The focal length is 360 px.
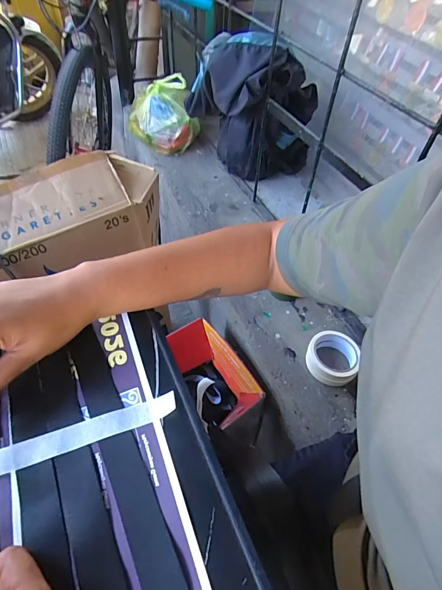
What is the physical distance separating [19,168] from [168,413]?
1.871 metres

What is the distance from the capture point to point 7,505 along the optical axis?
0.796 ft

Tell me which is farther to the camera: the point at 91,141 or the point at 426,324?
the point at 91,141

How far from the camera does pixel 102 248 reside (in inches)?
26.05

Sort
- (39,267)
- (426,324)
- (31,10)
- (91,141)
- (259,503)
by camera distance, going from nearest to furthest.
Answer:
(426,324) < (259,503) < (39,267) < (91,141) < (31,10)

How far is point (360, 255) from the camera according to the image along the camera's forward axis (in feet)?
0.929

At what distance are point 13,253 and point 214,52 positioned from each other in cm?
60.7

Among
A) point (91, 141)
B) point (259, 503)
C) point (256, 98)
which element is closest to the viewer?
point (259, 503)

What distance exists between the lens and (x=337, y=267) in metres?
0.307

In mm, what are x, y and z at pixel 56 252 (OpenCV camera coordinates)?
(-285, -73, 619)

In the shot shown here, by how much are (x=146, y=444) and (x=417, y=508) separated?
182mm

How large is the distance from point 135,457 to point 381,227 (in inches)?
9.73

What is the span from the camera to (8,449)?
0.262m

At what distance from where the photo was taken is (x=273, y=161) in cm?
98.8

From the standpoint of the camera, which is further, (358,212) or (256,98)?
(256,98)

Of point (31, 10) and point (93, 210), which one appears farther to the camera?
point (31, 10)

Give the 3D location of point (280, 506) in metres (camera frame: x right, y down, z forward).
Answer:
(0.067, 0.238, 0.403)

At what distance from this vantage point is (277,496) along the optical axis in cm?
41.1

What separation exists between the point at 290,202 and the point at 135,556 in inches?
35.91

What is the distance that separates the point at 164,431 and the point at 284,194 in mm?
861

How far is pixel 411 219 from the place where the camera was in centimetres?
23.4

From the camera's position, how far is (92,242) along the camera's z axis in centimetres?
64.6

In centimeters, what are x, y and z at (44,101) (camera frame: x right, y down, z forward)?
(-95.8, -105.2, 194.2)
